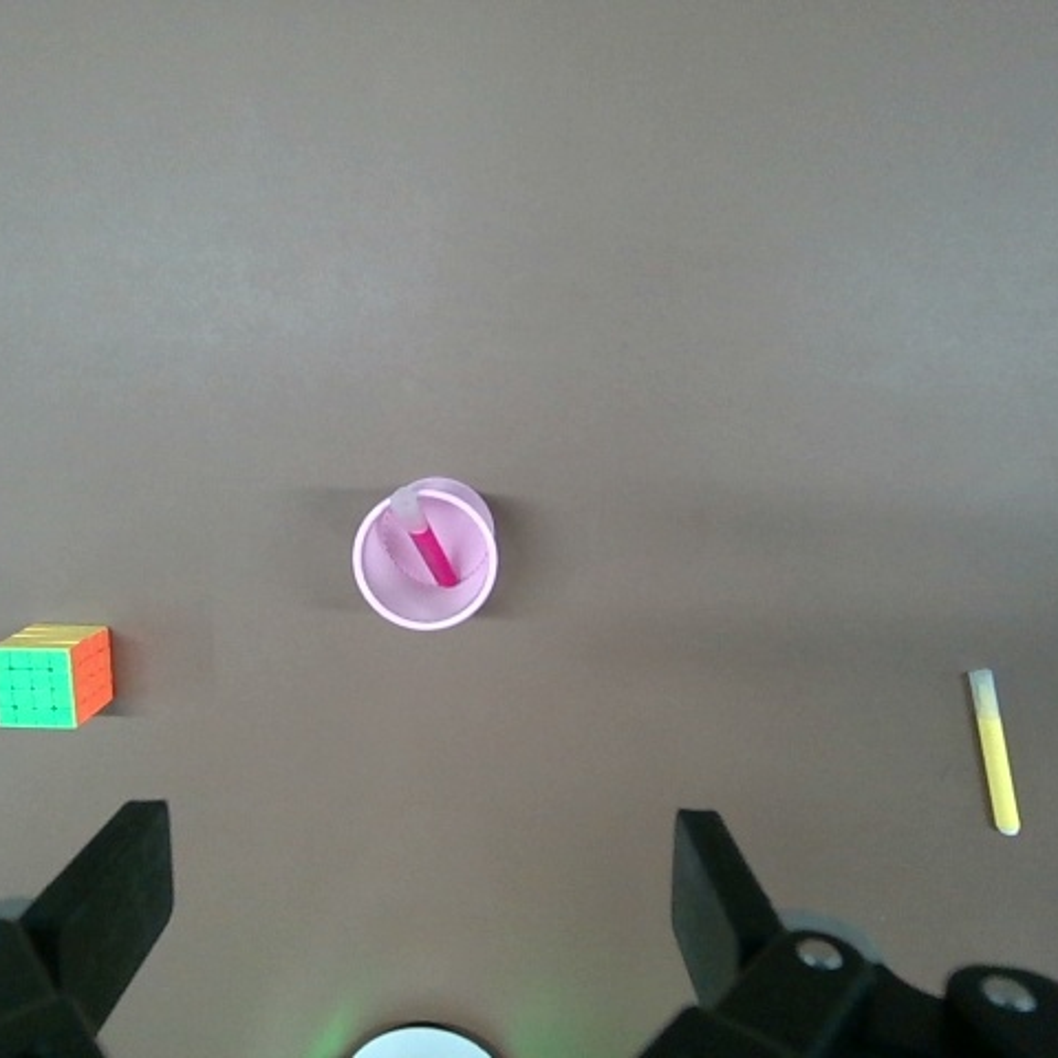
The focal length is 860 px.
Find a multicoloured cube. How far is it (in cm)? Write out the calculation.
Pixel: (51, 673)
Endpoints: (50, 624), (50, 726)
Apparent span = 726 − 624 = 102 px
Real span ≈ 7.5 cm
Distance = focal length × real span / apparent span = 860 × 7.5 / 102 = 63.2 cm
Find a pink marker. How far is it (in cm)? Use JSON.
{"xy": [408, 512], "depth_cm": 53.5}
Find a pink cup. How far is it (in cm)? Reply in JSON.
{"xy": [397, 585], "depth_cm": 58.9}
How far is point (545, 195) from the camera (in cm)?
57.9
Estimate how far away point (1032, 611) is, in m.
0.616
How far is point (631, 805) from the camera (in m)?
0.655
